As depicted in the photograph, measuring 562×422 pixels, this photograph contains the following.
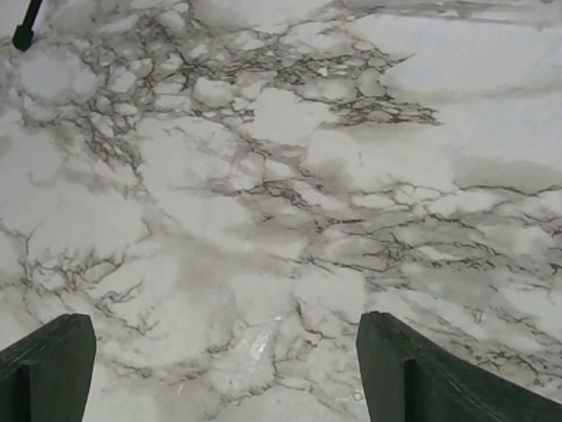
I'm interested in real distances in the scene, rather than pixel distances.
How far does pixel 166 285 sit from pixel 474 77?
223 mm

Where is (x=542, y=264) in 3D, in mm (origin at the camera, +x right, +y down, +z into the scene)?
(126, 26, 273)

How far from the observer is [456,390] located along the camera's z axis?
0.293 feet

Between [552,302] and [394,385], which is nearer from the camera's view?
[394,385]

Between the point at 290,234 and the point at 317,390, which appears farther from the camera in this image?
the point at 290,234

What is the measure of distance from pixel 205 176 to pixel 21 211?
0.161 m

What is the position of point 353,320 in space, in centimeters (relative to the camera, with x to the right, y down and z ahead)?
(3.7, 5.8, 29.0)

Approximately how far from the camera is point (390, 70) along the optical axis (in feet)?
1.195

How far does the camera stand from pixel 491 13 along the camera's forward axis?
14.09 inches

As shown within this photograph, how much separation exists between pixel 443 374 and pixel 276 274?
0.225 m

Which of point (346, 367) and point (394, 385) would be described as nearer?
point (394, 385)

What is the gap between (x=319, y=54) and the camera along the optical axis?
392mm

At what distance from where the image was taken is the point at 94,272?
367mm

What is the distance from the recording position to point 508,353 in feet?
0.847

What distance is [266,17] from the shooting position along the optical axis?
430mm

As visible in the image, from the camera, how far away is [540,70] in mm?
327

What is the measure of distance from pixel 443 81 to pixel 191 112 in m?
0.174

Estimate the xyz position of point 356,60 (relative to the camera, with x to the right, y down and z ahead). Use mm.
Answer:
(49, -98, 378)

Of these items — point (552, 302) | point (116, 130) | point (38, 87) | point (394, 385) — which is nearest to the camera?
point (394, 385)

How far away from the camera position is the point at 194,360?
1.017ft

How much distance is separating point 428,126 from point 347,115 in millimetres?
51

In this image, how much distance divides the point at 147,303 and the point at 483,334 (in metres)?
0.194

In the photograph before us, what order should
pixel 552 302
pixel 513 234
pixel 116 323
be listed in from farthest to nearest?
1. pixel 116 323
2. pixel 513 234
3. pixel 552 302
